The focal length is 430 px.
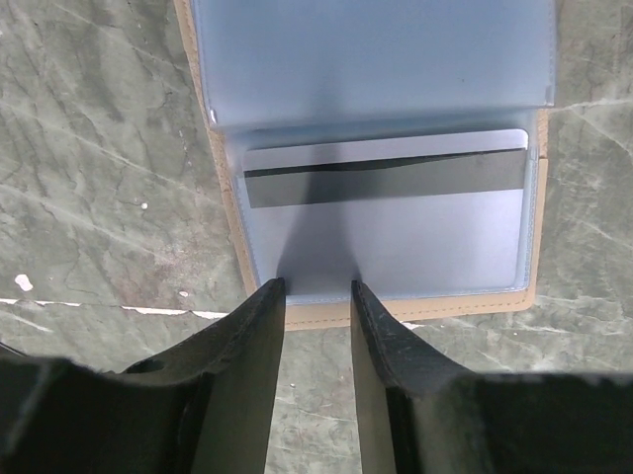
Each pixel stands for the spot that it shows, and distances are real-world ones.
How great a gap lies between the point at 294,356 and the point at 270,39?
0.386 feet

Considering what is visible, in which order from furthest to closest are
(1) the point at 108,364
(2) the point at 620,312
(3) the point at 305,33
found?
1. (1) the point at 108,364
2. (2) the point at 620,312
3. (3) the point at 305,33

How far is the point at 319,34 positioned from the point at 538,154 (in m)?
0.076

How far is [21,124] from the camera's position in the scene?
0.464 feet

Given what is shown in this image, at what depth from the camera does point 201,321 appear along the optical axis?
0.555 feet

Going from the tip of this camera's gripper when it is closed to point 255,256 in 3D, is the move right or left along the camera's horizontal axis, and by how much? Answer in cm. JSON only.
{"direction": "left", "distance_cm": 2.2}

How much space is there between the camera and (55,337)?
0.176 meters

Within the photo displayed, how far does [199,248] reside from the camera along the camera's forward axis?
0.156m

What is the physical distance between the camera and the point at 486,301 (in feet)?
0.522

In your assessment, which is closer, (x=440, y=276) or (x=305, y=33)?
(x=305, y=33)

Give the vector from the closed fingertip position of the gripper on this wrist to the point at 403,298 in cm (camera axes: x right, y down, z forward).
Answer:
(3.1, 0.4, 0.3)

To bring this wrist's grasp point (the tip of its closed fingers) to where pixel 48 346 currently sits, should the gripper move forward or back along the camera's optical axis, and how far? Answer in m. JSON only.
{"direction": "forward", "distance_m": 0.029}

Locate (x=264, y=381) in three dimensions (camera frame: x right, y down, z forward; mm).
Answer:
(-13, 36, 106)

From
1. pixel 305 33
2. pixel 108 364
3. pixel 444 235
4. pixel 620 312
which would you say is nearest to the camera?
pixel 305 33

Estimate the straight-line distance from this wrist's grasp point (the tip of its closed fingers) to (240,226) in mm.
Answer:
35

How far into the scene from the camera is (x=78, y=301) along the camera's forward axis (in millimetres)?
168

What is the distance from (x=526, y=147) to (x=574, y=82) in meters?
0.027

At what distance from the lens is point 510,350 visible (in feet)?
0.551

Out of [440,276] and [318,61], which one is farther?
[440,276]

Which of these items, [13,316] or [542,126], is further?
[13,316]

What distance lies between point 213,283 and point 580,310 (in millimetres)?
141

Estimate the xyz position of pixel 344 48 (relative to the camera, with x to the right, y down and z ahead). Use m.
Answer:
(0.008, -0.052, 0.117)

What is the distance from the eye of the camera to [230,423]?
73 millimetres

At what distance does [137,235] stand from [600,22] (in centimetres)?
16.3

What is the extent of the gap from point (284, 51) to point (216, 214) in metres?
0.060

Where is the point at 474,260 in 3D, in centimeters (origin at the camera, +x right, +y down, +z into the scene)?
(5.3, 0.8, 14.1)

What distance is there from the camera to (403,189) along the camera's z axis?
0.435ft
